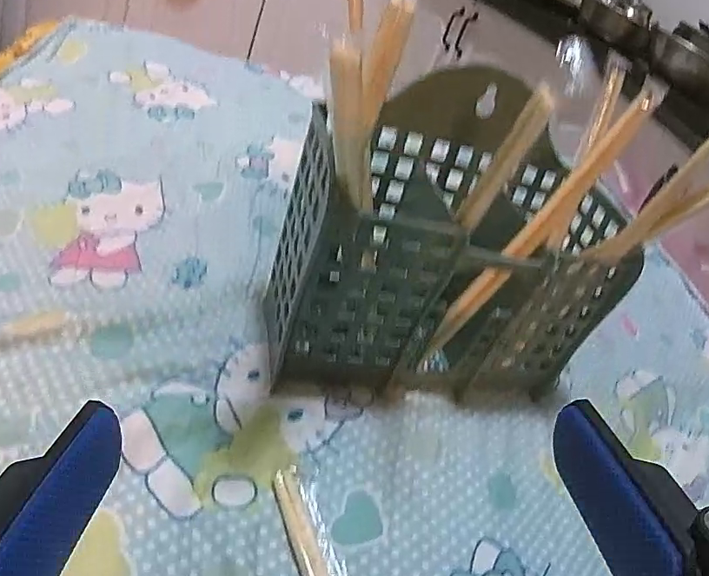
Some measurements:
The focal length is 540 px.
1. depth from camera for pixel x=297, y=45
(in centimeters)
Its depth is about 154.2 cm.
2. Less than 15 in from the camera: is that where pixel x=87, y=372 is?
yes
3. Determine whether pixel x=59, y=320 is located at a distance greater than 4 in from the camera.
yes
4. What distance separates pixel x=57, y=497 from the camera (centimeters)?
I'd estimate 7.9 cm.
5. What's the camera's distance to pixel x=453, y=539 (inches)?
That's 8.8 in.
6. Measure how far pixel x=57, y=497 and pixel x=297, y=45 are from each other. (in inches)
Close to 65.7 in.
